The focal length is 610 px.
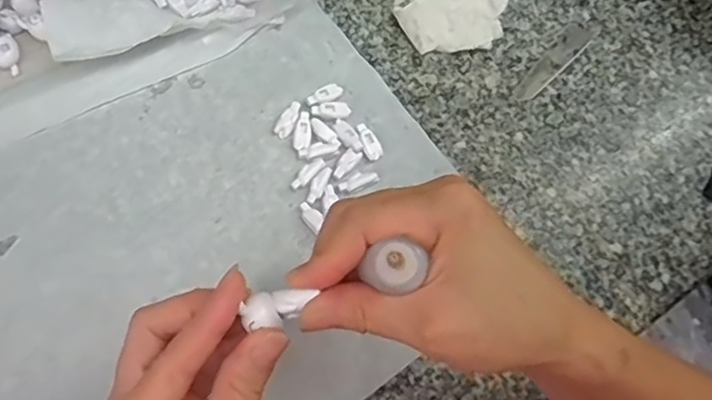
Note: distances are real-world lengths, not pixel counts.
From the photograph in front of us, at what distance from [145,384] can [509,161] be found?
0.325 m

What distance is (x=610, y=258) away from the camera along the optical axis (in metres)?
0.466

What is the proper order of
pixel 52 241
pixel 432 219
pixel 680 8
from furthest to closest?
pixel 680 8
pixel 52 241
pixel 432 219

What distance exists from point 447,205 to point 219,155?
0.237 m

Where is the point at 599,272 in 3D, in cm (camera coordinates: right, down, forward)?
(16.9, 4.9, 46.1)

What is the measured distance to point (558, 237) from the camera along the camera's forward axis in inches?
18.28

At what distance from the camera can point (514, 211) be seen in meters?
0.464

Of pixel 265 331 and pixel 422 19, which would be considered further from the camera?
pixel 422 19

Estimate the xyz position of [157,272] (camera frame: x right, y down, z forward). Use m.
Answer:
(-0.134, 0.048, 0.401)

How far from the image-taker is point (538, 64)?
0.506 m

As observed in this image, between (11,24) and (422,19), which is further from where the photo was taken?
(422,19)

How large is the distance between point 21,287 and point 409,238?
0.282 meters

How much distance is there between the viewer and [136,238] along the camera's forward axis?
40.6 cm

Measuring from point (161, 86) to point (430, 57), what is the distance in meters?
0.215

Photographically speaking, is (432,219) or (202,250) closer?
(432,219)

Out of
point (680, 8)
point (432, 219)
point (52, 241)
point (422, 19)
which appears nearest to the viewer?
point (432, 219)

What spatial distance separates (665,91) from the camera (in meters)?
0.521

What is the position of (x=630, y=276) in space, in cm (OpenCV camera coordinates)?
(19.1, 5.2, 46.4)

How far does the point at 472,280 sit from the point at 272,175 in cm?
23.1

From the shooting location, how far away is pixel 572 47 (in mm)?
519

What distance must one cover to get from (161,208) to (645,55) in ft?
1.352

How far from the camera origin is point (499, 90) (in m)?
0.494

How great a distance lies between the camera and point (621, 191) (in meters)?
0.485
